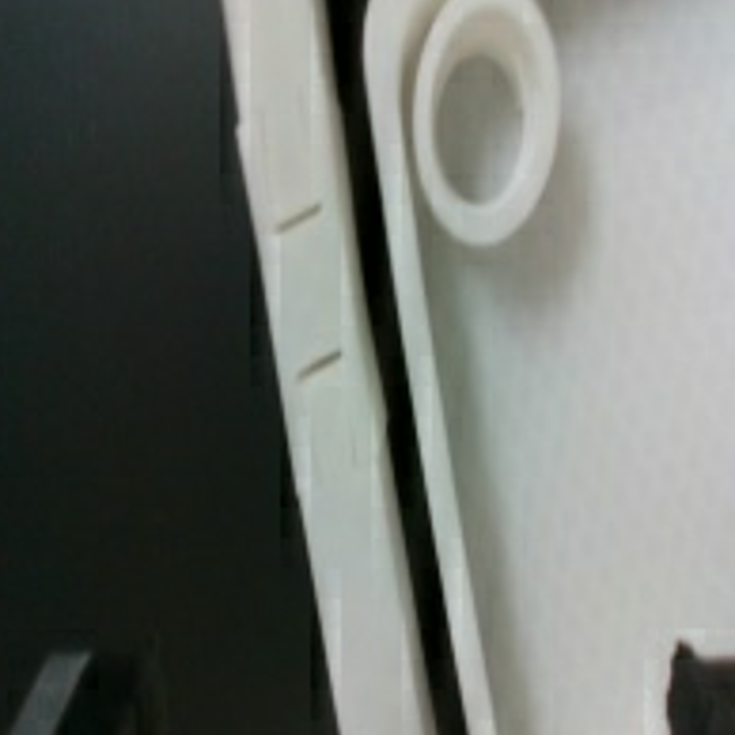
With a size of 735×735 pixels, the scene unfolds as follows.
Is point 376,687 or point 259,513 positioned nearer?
point 376,687

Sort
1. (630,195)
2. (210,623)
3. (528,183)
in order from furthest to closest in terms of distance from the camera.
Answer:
(210,623), (630,195), (528,183)

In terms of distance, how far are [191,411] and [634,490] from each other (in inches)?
5.04

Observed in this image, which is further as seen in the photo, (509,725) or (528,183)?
(509,725)

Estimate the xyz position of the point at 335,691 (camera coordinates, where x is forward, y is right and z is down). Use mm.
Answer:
(150, -8, 46)

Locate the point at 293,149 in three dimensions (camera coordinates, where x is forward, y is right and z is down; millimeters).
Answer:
(145, -18, -30)

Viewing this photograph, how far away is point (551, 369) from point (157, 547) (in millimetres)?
120

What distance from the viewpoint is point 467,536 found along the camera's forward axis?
171 mm

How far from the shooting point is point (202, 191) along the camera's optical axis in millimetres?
174

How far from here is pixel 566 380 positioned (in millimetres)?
166

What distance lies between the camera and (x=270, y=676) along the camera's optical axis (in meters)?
0.181

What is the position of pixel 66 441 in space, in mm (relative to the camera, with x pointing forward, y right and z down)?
(183, -91, 13)

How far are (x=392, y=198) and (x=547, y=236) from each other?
0.159 feet

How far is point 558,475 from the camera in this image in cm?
16.8

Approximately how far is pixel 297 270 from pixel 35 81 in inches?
3.63

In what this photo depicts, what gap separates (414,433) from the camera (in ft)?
0.552

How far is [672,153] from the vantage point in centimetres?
16.0

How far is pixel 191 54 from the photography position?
172mm

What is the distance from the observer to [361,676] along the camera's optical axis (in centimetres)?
15.0

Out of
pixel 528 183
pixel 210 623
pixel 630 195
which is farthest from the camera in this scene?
pixel 210 623

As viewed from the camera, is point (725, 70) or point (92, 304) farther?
point (92, 304)

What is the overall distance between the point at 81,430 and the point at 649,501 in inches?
6.54

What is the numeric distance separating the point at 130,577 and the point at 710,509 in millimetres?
169
